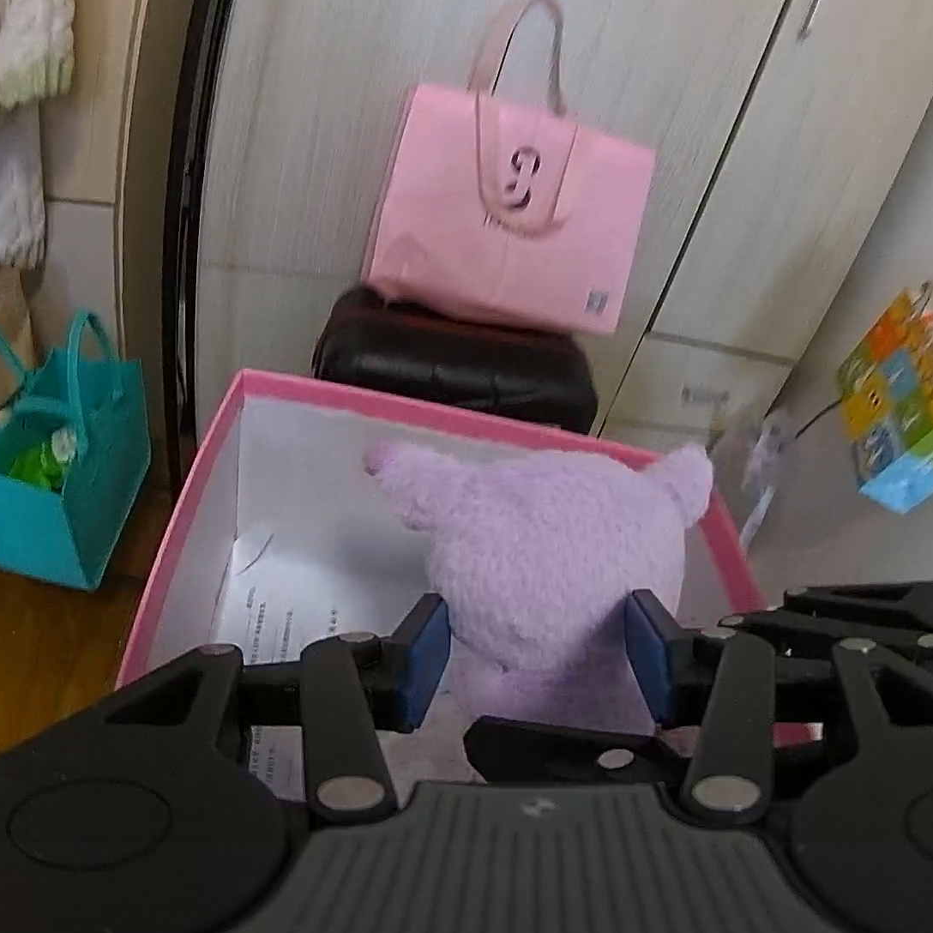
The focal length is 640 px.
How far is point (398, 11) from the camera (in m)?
0.616
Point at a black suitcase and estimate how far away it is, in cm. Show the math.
Pixel: (459, 368)
Opposite edges: (324, 328), (593, 384)
Size in the image = √((593 - 324)² + (384 - 328)²) = 275 px
True size ≈ 34.3 cm
Distance = focal length · true size / size in the image = 640 · 34.3 / 275 = 79.8 cm
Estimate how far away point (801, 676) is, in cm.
9.3
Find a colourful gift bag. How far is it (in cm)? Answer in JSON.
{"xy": [913, 411], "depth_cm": 74.1}
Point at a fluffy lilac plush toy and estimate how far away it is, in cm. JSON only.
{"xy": [553, 548], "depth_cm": 15.1}
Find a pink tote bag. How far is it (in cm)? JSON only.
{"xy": [510, 205], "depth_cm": 71.3}
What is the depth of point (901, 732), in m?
0.065
